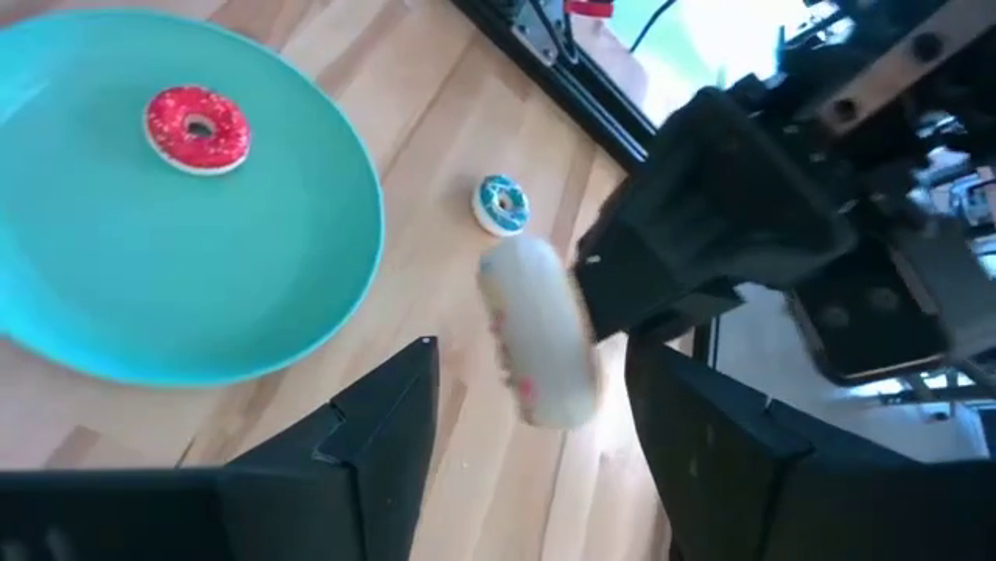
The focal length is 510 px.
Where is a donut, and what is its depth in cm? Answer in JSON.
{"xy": [198, 133], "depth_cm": 26.6}
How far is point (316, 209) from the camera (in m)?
0.307
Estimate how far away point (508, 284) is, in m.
0.110
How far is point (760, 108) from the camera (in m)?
0.154
